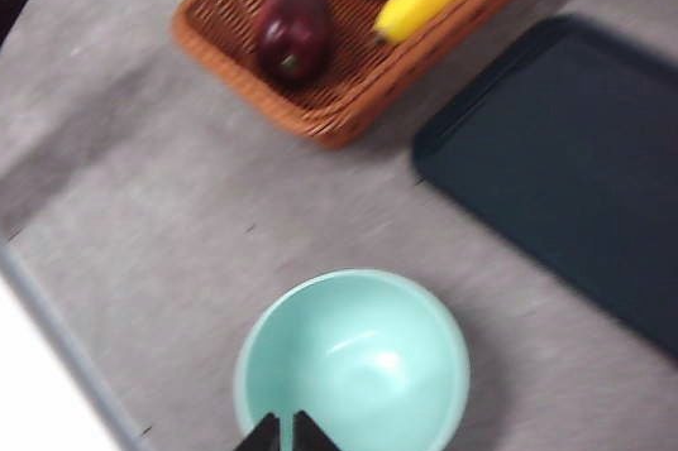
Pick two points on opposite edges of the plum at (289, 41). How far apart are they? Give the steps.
Real span ≈ 5.7 cm
Endpoints: (254, 41), (333, 41)
Span in the image = 333 - 254 = 79 px
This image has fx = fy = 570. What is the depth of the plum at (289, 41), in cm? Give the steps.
Distance = focal length · real span / span in the image = 570 · 5.7 / 79 = 41.1 cm
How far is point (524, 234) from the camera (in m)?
0.356
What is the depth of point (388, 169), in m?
0.408
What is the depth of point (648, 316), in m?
0.316
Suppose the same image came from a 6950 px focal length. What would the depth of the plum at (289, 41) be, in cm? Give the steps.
Distance = focal length · real span / span in the image = 6950 · 5.7 / 79 = 501.5 cm
